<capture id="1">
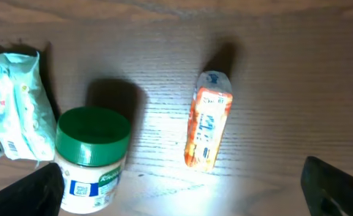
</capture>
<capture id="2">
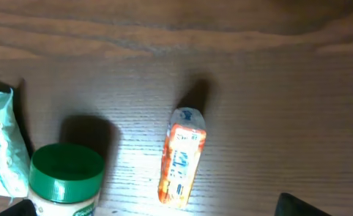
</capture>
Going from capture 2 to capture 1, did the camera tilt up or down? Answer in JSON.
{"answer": "down"}
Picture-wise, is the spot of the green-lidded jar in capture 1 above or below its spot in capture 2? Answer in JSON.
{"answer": "above"}
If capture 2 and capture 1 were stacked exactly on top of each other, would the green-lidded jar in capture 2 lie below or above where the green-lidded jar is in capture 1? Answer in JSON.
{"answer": "below"}
